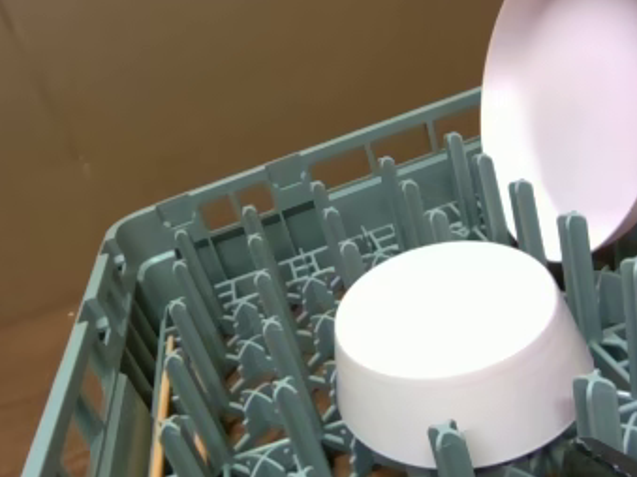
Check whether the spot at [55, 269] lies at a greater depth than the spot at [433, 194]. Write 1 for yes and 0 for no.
1

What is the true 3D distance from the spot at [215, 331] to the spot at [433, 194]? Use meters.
It comes to 0.210 m.

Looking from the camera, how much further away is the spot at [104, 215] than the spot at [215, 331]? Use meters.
It's 0.163 m farther away.

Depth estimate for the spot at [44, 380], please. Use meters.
Close to 0.505 m.

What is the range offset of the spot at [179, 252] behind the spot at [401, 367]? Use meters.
Estimated 0.244 m.

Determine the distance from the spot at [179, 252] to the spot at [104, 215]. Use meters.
About 0.149 m.

